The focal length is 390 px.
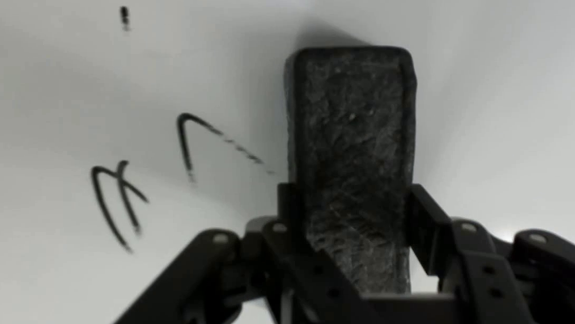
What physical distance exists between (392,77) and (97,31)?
0.424 ft

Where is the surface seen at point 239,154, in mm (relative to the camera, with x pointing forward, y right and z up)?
(188, -23, 4)

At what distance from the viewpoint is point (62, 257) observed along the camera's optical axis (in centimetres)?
19.4

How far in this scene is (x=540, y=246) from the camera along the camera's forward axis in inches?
4.50

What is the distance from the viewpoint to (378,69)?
0.481 ft

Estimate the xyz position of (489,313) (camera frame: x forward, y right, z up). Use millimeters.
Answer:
(81, 41, -31)

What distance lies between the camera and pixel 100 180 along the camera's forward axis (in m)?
0.186

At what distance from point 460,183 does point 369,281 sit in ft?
0.234

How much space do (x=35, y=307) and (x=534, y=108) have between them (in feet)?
0.876

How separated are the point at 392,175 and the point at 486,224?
75mm

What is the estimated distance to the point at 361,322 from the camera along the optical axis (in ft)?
0.251

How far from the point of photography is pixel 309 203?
151 millimetres

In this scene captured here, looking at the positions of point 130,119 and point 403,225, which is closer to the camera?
point 403,225

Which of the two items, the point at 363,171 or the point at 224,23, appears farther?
the point at 224,23

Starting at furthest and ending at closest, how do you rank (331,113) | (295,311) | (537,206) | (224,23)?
(537,206) > (224,23) > (331,113) > (295,311)

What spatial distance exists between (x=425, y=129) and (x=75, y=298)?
0.196 metres

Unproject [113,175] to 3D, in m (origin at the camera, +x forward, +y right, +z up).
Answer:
(0.185, -0.084, -0.007)

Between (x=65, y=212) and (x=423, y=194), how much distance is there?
167 millimetres

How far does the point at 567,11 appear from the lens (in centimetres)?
17.3

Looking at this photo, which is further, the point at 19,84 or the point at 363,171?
the point at 19,84

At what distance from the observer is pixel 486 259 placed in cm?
10.2

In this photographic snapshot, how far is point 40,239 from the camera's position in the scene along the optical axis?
7.54 inches

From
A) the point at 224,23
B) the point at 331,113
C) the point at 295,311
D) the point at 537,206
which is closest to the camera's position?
the point at 295,311
